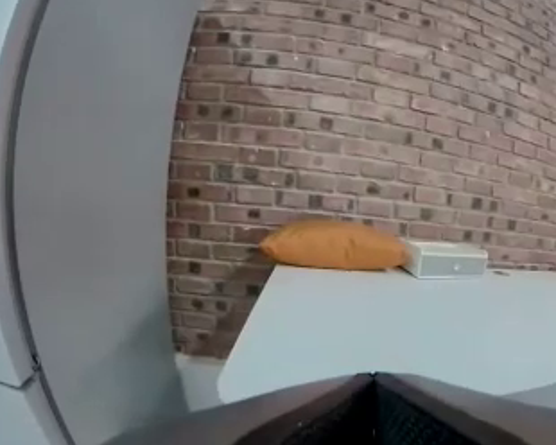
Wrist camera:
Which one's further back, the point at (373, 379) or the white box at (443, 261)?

white box

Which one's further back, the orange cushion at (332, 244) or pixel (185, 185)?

pixel (185, 185)

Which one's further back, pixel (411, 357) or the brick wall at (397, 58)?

brick wall at (397, 58)

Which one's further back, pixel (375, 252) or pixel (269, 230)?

pixel (269, 230)

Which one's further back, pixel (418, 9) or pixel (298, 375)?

pixel (418, 9)

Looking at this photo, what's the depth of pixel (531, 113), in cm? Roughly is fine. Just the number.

69

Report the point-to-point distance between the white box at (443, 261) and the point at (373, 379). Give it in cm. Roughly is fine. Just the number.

67

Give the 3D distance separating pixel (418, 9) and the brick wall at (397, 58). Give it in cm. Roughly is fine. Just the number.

22

